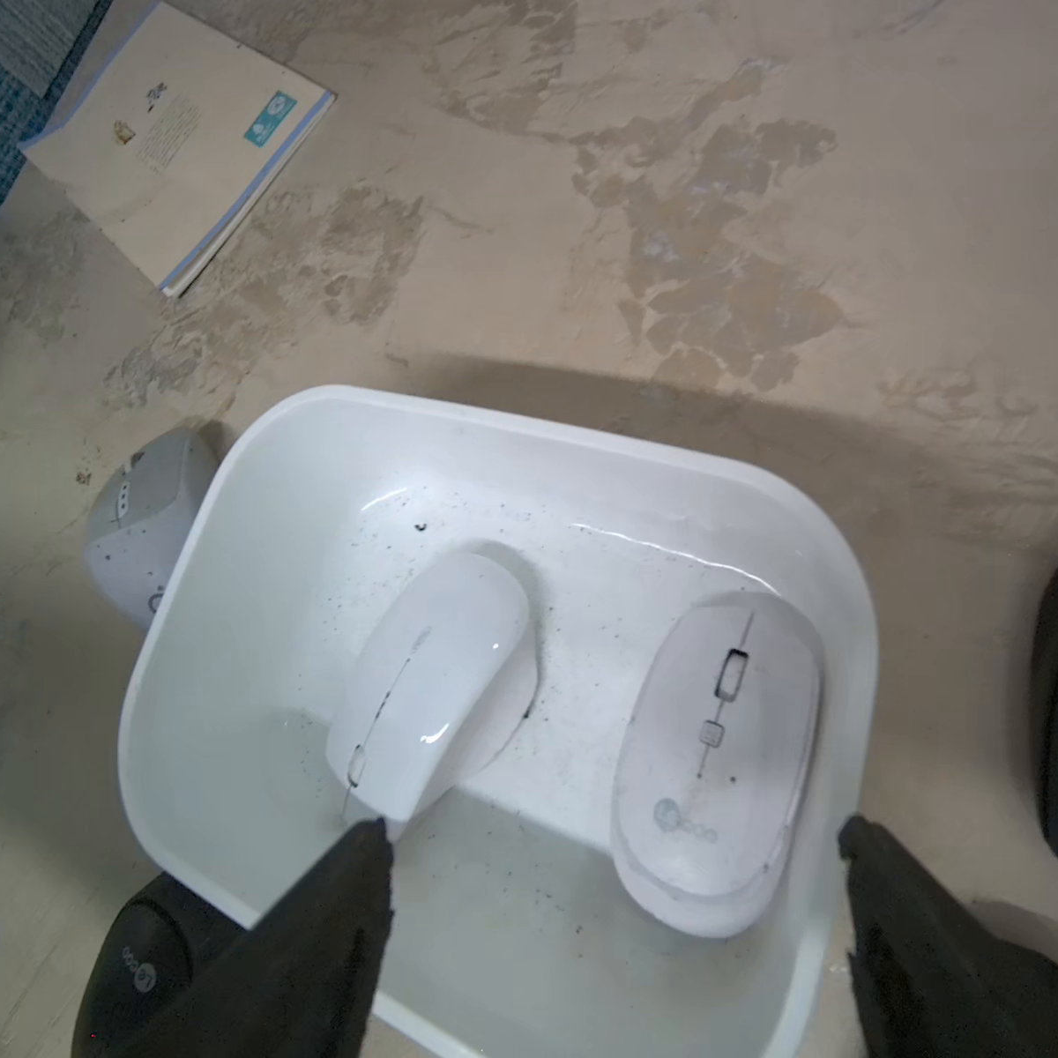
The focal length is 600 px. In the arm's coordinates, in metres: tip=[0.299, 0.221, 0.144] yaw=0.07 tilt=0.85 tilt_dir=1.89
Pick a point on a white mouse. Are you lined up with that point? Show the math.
White mouse: pixel (717, 747)
Where the gripper would land if it went straight down: (707, 813)
Error right in the image ≈ 0.004 m
Error up in the image ≈ 0.019 m
Image right, in the arm's axes = (cos(yaw), sin(yaw)) = (cos(0.07), sin(0.07)) = (0.998, 0.070)
Image up, in the arm's axes = (-sin(yaw), cos(yaw)) = (-0.070, 0.998)
Move = error right · image right + error up · image up = 0.004 · (0.998, 0.070) + 0.019 · (-0.070, 0.998) = (0.003, 0.019) m
Goal = tip + move = (0.299, 0.221) + (0.003, 0.019) = (0.302, 0.240) m
Distance to move = √(0.003² + 0.019²) = 0.019 m
Lined up (within 0.02 m)? 0.019 < 0.02, so yes
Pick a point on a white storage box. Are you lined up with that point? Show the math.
White storage box: pixel (529, 964)
Where the gripper would land if it went straight down: (707, 813)
Error right in the image ≈ -0.063 m
Error up in the image ≈ -0.047 m
Image right, in the arm's axes = (cos(yaw), sin(yaw)) = (cos(0.07), sin(0.07)) = (0.998, 0.070)
Image up, in the arm's axes = (-sin(yaw), cos(yaw)) = (-0.070, 0.998)
Move = error right · image right + error up · image up = -0.063 · (0.998, 0.070) + (-0.047) · (-0.070, 0.998) = (-0.060, -0.051) m
Goal = tip + move = (0.299, 0.221) + (-0.060, -0.051) = (0.239, 0.170) m
Distance to move = √((-0.060)² + (-0.051)²) = 0.079 m
Lined up (within 0.02 m)? 0.079 ≥ 0.02, so no
